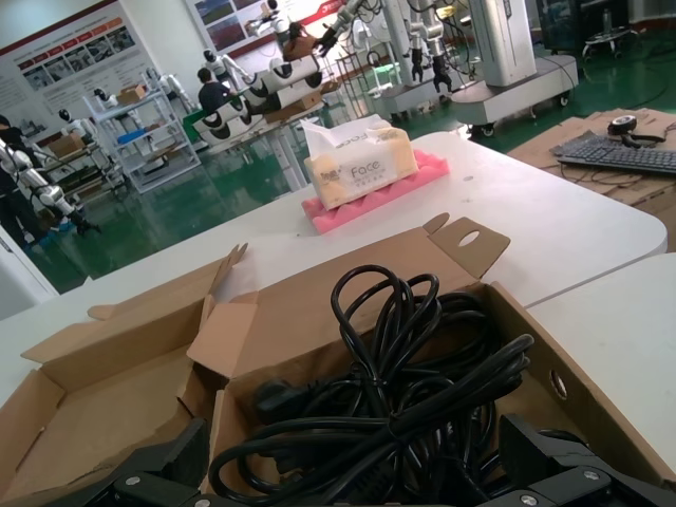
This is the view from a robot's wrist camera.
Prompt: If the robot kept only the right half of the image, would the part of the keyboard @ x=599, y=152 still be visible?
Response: Yes

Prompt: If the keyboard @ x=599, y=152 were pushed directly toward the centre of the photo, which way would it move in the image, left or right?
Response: Left

